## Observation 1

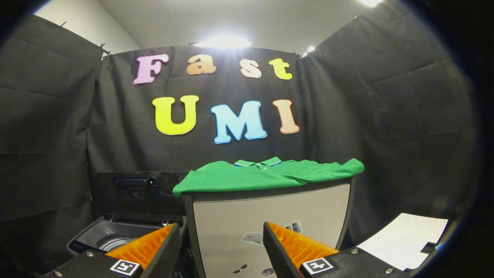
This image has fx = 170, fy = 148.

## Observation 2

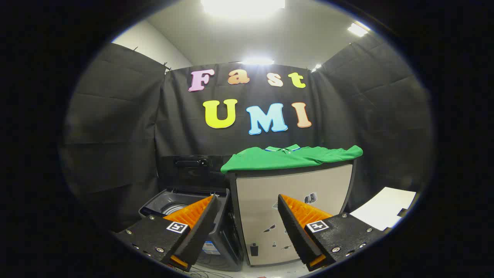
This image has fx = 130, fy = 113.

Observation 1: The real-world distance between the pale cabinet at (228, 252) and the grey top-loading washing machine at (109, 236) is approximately 19.2 inches.
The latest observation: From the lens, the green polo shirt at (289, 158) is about 13.7 inches away.
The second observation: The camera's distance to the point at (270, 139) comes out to 43.1 inches.
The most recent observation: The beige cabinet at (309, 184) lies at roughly 11.8 inches from the camera.
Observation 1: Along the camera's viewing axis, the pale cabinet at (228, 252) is 11.7 inches out.
